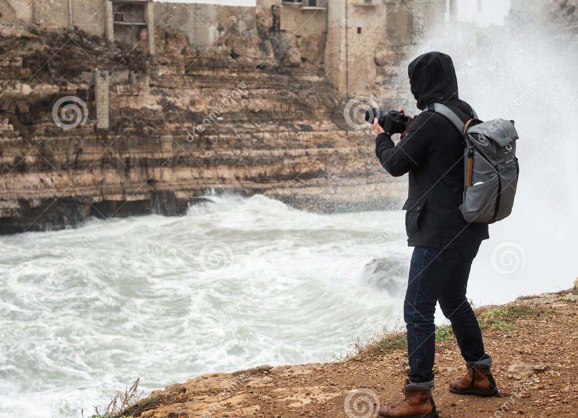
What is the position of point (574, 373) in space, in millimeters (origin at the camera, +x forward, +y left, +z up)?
(5625, -1939, -1117)

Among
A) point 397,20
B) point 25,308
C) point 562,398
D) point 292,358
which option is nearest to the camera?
point 562,398

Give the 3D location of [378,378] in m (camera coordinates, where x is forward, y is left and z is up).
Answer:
(6.20, -0.67, -1.27)

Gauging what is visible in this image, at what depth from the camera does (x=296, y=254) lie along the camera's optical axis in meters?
26.1

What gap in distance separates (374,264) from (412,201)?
47.2 feet

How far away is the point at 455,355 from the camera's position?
666cm

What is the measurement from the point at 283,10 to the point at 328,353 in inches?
1273

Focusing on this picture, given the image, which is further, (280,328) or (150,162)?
(150,162)

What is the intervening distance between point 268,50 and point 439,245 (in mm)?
38006

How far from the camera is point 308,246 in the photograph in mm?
27881

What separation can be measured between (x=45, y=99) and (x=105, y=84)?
2683 millimetres

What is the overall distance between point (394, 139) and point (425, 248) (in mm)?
35130

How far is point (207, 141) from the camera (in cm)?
3752

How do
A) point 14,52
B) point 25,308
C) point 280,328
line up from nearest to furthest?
point 280,328
point 25,308
point 14,52

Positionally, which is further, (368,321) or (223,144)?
(223,144)

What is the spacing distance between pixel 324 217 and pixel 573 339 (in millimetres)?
29720

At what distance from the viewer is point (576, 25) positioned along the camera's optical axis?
120 ft

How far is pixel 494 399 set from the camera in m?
5.17

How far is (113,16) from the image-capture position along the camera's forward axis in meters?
38.7

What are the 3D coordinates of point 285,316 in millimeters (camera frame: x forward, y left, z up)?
(17034, 75, -2204)

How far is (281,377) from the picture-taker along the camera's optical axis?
6.49 m

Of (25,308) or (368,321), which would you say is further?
(25,308)

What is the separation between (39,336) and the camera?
53.1ft
